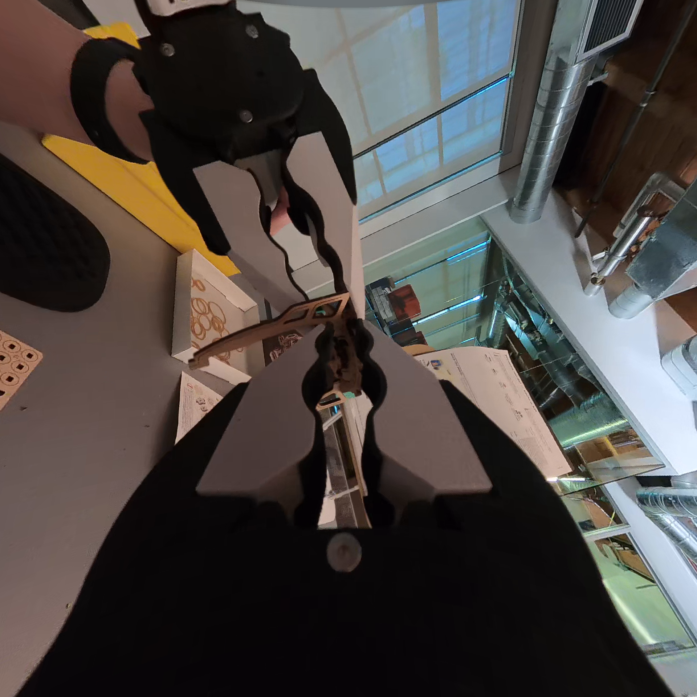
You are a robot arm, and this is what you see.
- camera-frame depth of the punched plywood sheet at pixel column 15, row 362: 22.4 cm
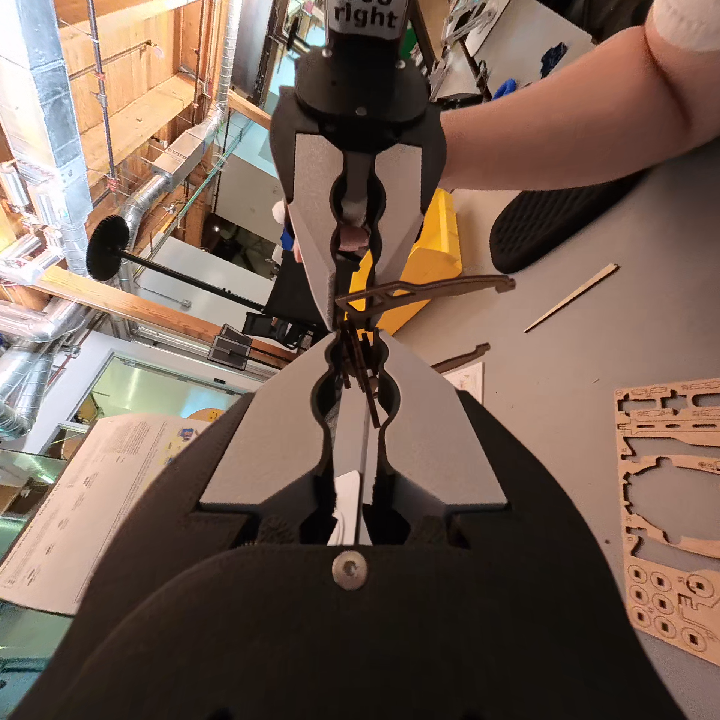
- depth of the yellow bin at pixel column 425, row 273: 53.0 cm
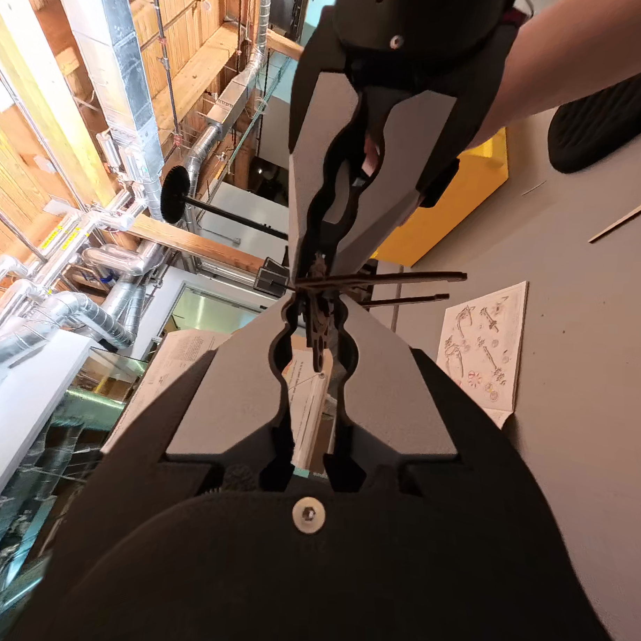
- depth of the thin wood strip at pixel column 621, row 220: 25.5 cm
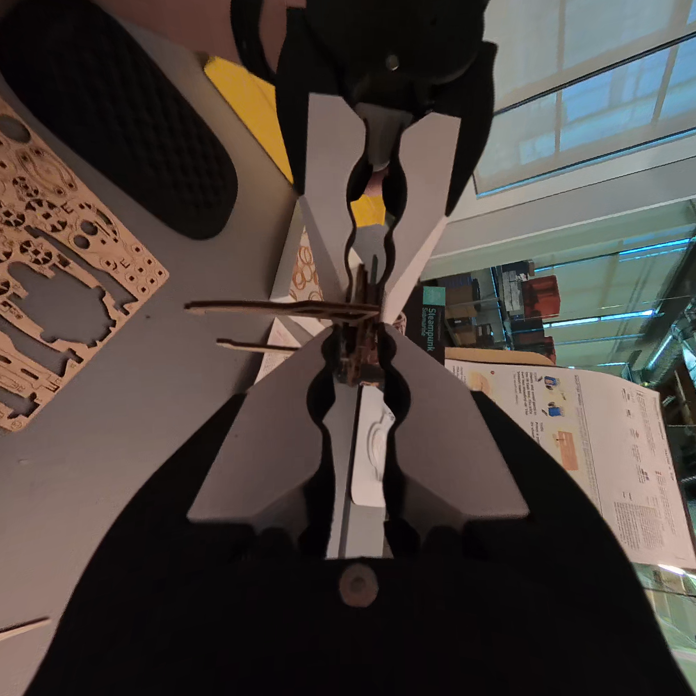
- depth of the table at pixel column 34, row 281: 23.5 cm
